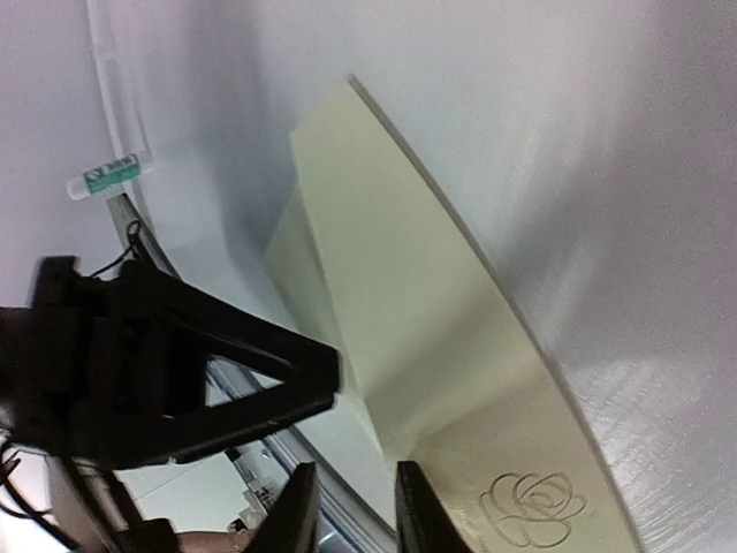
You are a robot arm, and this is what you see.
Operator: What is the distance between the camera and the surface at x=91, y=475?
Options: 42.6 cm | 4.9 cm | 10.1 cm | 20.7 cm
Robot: 10.1 cm
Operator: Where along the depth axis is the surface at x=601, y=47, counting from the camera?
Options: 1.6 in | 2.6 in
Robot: 1.6 in
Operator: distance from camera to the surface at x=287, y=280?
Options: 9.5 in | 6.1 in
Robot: 6.1 in
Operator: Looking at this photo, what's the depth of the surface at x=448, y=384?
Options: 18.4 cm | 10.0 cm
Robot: 10.0 cm
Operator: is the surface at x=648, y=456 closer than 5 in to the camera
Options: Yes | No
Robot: Yes
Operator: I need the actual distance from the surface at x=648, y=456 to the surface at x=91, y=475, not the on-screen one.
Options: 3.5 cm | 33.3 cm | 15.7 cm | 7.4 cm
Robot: 15.7 cm
